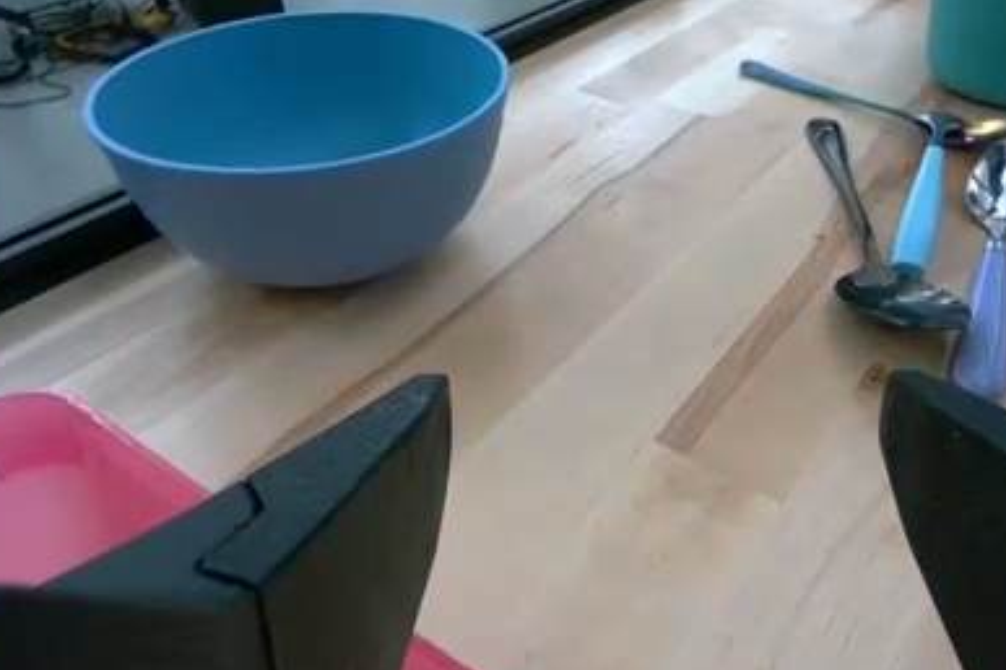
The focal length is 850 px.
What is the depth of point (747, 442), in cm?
26.1
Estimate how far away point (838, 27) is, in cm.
57.5
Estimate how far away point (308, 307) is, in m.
0.314
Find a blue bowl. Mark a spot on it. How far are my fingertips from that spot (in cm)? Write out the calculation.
Where the fingertips would meet: at (673, 407), depth ≈ 11.0 cm
Blue bowl: at (295, 131), depth ≈ 37.4 cm
Ahead = object depth - fingertip depth = 37.4 - 11.0 = 26.4 cm
Right of the fingertips ≈ -14.4 cm
Down from the fingertips ≈ -7.6 cm
Distance = sqrt(ahead^2 + right^2 + down^2) = sqrt(26.4^2 + (-14.4)^2 + (-7.6)^2) = 31.0 cm
